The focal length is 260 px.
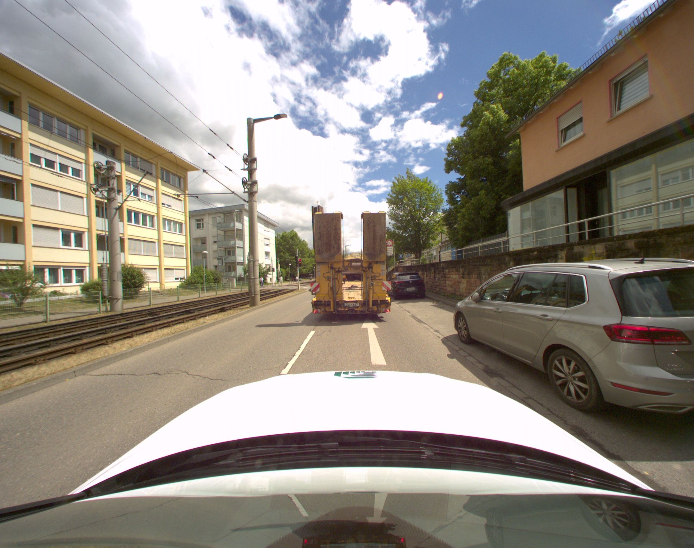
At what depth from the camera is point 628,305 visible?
2.42 meters

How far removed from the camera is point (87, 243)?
20.0 meters

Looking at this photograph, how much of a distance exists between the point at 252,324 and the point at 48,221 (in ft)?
68.0

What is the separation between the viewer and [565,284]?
306cm

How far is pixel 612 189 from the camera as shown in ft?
26.3

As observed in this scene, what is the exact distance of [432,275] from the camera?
16271 millimetres

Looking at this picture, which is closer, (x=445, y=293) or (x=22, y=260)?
(x=445, y=293)

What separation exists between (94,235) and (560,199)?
29884 mm

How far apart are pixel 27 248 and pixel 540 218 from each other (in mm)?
28910

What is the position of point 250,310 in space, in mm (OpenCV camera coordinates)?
(-4272, 1568, 10919)

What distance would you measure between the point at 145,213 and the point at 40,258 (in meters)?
9.41

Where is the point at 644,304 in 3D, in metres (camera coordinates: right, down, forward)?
(2.72, 0.29, 2.42)

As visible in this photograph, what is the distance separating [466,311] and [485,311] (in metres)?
0.79

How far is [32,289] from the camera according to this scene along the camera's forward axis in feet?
43.1

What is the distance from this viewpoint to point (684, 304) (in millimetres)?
2312

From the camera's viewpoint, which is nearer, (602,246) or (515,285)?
(515,285)

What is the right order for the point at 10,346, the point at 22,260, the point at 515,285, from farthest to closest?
the point at 22,260
the point at 10,346
the point at 515,285

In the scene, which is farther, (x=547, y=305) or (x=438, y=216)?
(x=438, y=216)

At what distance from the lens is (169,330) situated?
764 cm

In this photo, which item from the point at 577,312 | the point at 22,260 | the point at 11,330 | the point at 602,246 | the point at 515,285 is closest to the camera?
the point at 577,312

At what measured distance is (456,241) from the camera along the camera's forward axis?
17815 millimetres

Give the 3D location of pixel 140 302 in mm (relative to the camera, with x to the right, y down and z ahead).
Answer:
(-14713, 2061, 18083)

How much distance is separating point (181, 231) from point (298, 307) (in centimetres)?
2523
